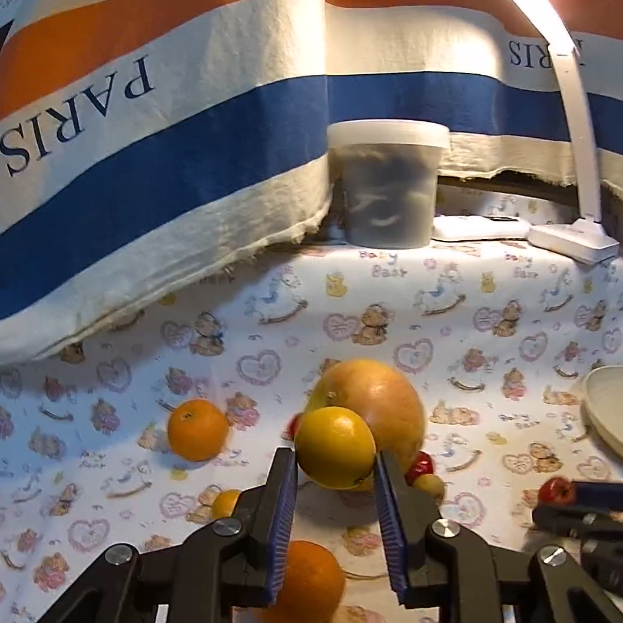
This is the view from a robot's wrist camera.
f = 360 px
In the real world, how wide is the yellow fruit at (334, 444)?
2.7 cm
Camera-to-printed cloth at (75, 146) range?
16.6 cm
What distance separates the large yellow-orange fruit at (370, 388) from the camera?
20.8 cm
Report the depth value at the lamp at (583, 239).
28.2 cm
